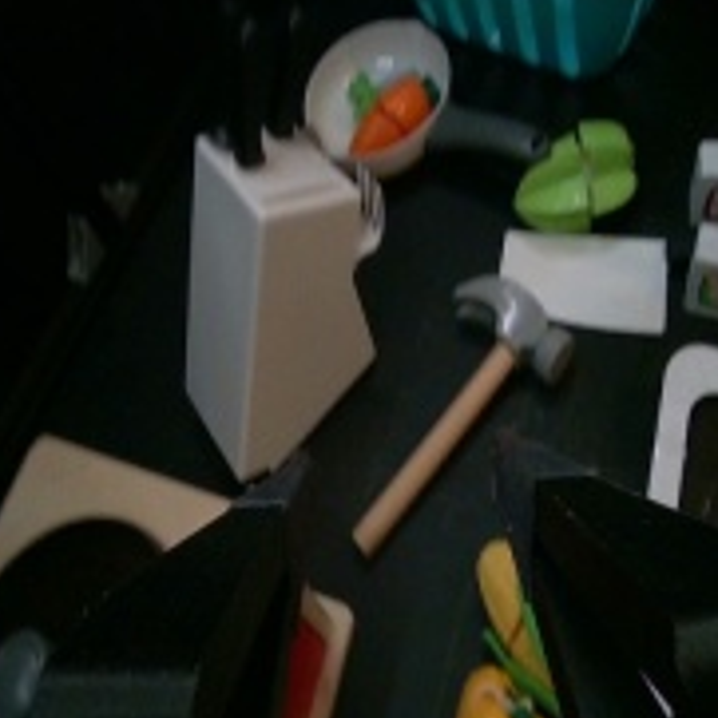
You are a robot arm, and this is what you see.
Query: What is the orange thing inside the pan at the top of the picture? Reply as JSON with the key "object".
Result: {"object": "toy carrot"}
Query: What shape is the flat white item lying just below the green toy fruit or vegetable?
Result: Roughly rectangular
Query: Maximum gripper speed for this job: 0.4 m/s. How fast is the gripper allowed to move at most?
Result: The gripper may move at up to 0.4 m/s.
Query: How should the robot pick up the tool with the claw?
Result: Grip it around its wooden handle and lift it clear of the nearby items.
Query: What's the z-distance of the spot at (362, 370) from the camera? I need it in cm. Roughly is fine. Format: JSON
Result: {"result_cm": 39}
